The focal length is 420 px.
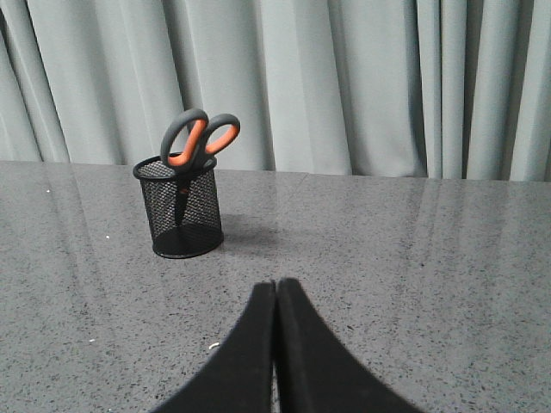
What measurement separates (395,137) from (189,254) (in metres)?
0.374

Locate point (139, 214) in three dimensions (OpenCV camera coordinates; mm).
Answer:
(-193, 24, 584)

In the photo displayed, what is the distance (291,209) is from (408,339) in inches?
10.55

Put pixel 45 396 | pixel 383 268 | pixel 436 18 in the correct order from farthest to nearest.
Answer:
1. pixel 436 18
2. pixel 383 268
3. pixel 45 396

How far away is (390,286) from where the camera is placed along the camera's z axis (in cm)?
39.0

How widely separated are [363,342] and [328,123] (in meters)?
0.392

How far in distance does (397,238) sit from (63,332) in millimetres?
341

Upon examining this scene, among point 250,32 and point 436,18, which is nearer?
point 436,18

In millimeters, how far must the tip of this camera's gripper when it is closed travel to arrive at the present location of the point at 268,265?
324

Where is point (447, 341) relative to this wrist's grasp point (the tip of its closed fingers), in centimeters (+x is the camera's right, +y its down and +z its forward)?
(12.6, 7.7, 20.4)

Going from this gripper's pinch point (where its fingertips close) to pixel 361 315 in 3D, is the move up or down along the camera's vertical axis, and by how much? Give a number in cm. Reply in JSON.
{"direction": "down", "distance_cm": 6.7}

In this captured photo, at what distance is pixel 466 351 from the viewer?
310 millimetres

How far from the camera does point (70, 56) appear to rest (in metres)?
0.740

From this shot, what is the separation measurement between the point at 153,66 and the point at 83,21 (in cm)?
16.2

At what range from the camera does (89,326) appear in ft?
1.207

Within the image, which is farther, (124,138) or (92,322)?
(124,138)

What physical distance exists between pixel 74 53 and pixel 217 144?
0.478m

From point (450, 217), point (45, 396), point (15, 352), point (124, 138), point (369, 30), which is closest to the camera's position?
point (45, 396)

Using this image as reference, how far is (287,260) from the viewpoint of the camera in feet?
1.462

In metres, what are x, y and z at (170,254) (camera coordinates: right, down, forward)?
(-0.119, 0.062, 0.466)

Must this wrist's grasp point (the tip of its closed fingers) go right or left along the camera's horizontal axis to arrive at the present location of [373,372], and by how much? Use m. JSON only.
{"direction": "right", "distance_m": 0.066}

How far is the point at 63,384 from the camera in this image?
1.013ft

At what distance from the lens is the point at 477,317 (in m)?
0.343

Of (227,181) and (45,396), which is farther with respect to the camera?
(227,181)

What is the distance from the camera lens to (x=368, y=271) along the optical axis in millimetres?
415

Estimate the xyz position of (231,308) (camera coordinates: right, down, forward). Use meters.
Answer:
(-0.042, 0.099, 0.376)

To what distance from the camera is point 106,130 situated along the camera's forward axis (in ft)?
2.605
